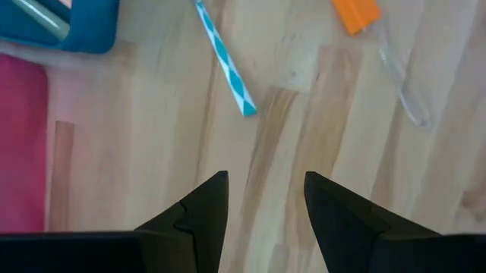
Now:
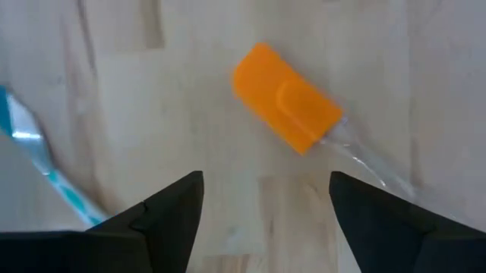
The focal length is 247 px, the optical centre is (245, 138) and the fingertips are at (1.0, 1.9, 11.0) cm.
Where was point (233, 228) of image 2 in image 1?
[294, 73]
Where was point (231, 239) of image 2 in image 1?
[291, 79]
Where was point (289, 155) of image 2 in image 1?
[342, 34]
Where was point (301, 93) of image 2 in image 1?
out of view
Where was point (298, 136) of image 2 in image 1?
[353, 20]
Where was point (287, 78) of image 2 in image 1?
out of view
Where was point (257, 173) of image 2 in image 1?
[320, 41]
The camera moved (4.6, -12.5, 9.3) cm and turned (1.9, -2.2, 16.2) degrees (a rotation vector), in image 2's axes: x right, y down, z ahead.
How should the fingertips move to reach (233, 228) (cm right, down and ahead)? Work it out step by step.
In image 1: (294, 73)
Lens distortion: small
Corrected for the turn = (294, 73) rotated by (-1.9, 2.2, -16.2) degrees = (284, 69)
Disparity in y = 69 - 228 = -159 px
Pixels from centre = 69 - 138 = -69 px
Depth = (focal length · move down - pixels from centre · move ahead) / disparity = (247 · (-12.5) - (-69) · 9.3) / (-159) = (-3087.5 - (-641.7)) / (-159) = -2445.8 / (-159) = 15.4 cm
Right of the camera = (x - centre x) · depth / focal length = (233 - 245) · 15.4 / 247 = -0.7 cm
Down from the camera = (y - centre y) · depth / focal length = (228 - 138) · 15.4 / 247 = 5.6 cm
Offset = (right, down, depth) - fingertips = (-0.7, 5.6, 15.4) - (1.0, 1.9, 11.0) = (-1.7, 3.7, 4.4) cm
If I closed now, would that point be between the fingertips? no
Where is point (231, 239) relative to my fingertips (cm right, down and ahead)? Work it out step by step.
In image 1: (291, 79)
Lens distortion: small
Corrected for the turn = (291, 79) rotated by (-1.9, 2.2, -16.2) degrees = (283, 75)
Disparity in y = 75 - 239 = -164 px
Pixels from centre = 75 - 138 = -63 px
Depth = (focal length · move down - pixels from centre · move ahead) / disparity = (247 · (-12.5) - (-63) · 9.3) / (-164) = (-3087.5 - (-585.9)) / (-164) = -2501.6 / (-164) = 15.3 cm
Right of the camera = (x - centre x) · depth / focal length = (231 - 245) · 15.3 / 247 = -0.9 cm
Down from the camera = (y - centre y) · depth / focal length = (239 - 138) · 15.3 / 247 = 6.3 cm
Offset = (right, down, depth) - fingertips = (-0.9, 6.3, 15.3) - (1.0, 1.9, 11.0) = (-1.9, 4.4, 4.3) cm
If I closed now, would that point be between the fingertips? no
